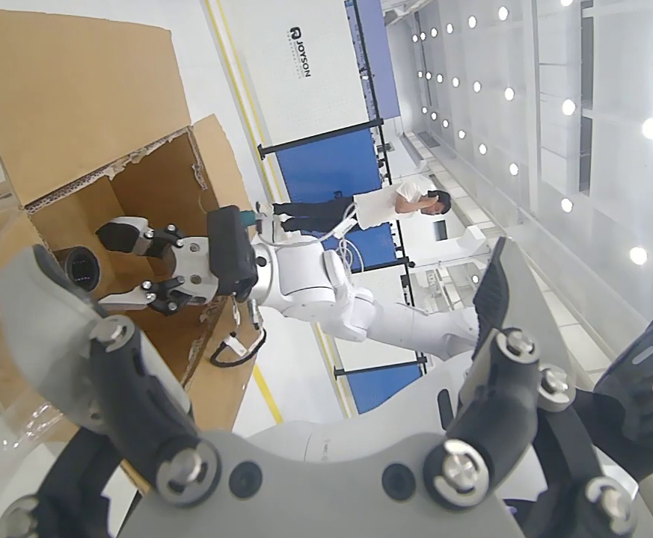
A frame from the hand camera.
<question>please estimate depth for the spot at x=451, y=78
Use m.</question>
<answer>7.84 m</answer>
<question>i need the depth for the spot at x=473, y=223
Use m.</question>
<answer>7.83 m</answer>
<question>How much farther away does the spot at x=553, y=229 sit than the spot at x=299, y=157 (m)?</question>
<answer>3.51 m</answer>
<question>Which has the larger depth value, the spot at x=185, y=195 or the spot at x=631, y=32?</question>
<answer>the spot at x=631, y=32</answer>
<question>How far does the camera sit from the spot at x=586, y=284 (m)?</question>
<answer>6.17 m</answer>
